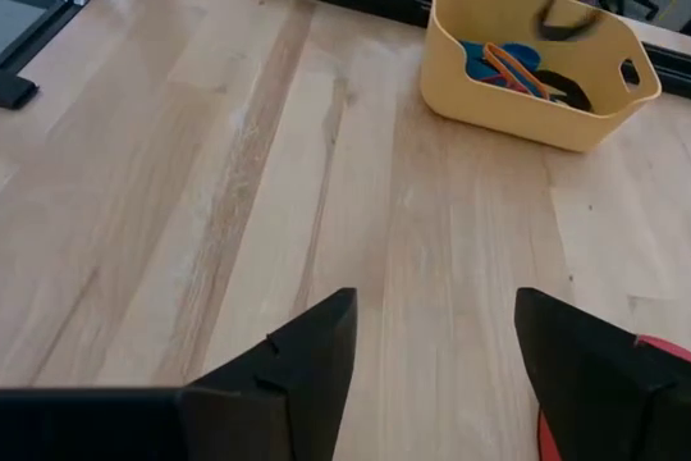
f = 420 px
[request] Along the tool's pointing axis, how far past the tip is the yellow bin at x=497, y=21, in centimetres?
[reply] 37.9 cm.
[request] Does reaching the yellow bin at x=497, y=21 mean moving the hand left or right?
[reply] Right.
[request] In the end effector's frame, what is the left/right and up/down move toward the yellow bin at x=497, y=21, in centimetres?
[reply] Right: 9.4 cm; up: 11.0 cm.
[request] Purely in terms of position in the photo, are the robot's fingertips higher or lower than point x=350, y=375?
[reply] Higher.
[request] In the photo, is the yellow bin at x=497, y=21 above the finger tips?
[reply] Yes.
